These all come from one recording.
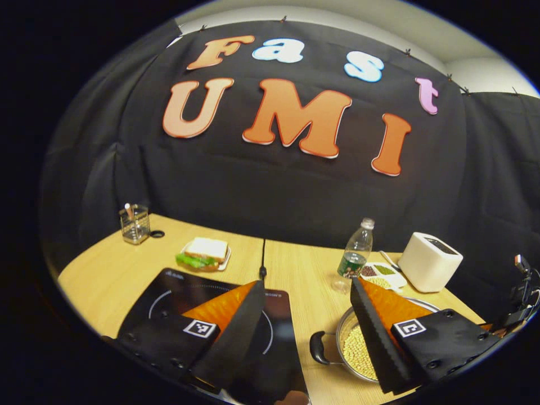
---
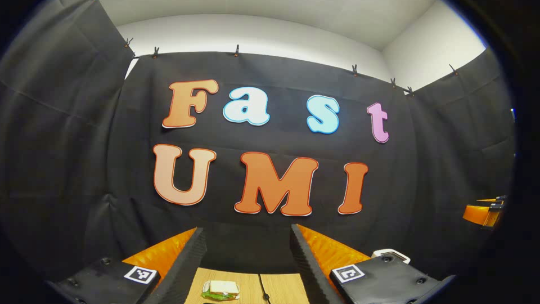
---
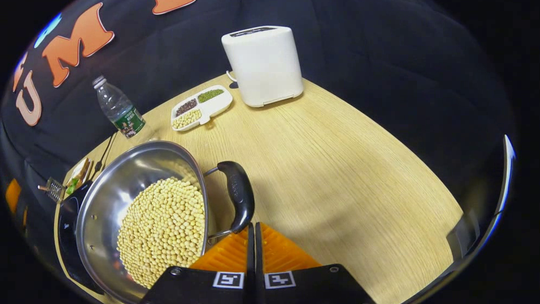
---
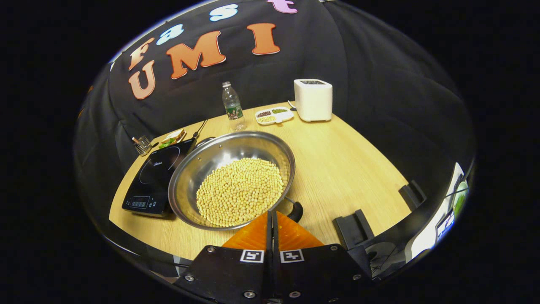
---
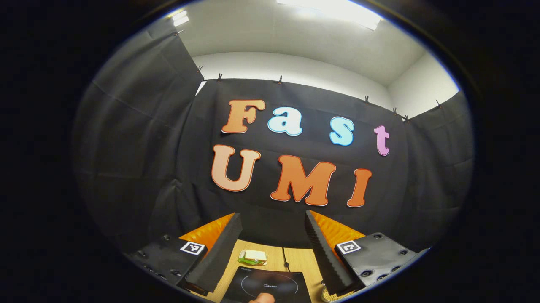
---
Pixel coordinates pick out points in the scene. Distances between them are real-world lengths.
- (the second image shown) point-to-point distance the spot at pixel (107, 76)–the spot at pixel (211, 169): 0.857m
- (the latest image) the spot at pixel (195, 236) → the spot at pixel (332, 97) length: 1.208m
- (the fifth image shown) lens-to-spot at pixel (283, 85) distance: 1.026m
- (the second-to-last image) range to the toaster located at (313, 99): 0.409m
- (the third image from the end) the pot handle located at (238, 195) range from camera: 0.127m
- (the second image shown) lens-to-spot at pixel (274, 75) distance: 0.964m
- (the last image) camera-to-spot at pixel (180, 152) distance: 0.790m
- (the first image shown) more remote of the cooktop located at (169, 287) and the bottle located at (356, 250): the bottle
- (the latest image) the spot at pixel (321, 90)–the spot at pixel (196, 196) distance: 1.362m
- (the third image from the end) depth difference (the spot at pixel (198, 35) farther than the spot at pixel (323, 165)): 0.235m
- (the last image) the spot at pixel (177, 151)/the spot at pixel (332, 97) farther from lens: the spot at pixel (332, 97)
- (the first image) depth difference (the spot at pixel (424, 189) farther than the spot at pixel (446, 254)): 0.239m
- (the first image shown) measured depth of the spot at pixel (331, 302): 0.349m
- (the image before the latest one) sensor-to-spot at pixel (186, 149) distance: 0.382m
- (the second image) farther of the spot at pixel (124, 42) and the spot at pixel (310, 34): the spot at pixel (310, 34)
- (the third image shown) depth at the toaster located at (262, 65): 0.249m
